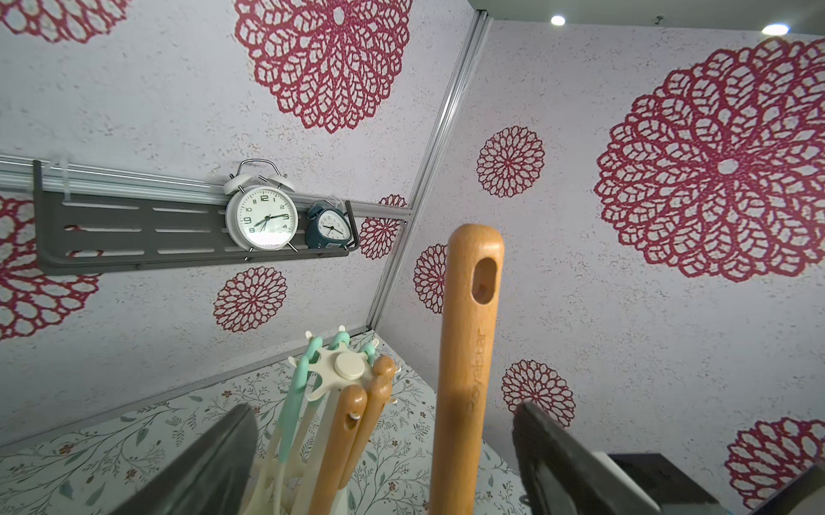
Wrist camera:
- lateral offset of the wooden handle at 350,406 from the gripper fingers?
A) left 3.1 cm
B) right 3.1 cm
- A
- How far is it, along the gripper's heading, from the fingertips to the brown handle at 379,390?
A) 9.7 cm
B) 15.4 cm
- A
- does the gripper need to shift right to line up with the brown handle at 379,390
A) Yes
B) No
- B
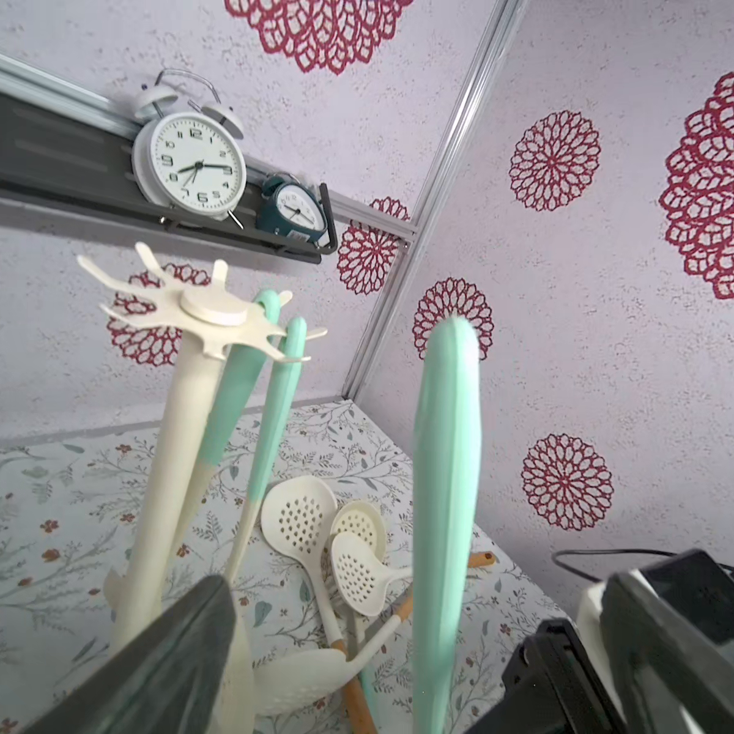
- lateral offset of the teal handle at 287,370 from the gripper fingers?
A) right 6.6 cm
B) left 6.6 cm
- B
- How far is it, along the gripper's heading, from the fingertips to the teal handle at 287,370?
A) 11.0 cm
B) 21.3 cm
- A
